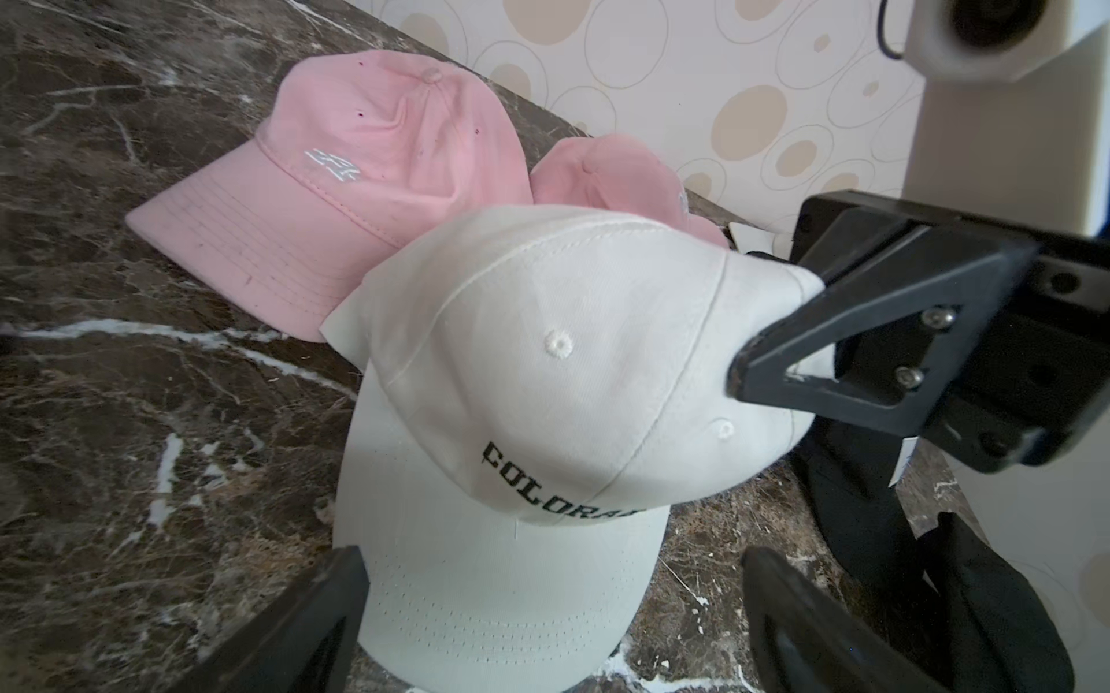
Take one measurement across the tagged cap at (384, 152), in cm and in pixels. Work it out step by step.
Physical size ≈ 21.9 cm
Endpoints: (198, 276), (486, 85)
Apparent size = √((486 - 198)² + (276 - 85)²) = 346 px
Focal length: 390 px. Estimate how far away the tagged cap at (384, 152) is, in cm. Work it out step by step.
Distance = focal length · physical size / apparent size = 390 · 21.9 / 346 = 24.7 cm
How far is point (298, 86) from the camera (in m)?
0.26
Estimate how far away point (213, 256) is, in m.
0.19
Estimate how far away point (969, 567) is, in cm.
33.6
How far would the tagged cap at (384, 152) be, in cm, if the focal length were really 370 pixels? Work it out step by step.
Distance = focal length · physical size / apparent size = 370 · 21.9 / 346 = 23.4 cm
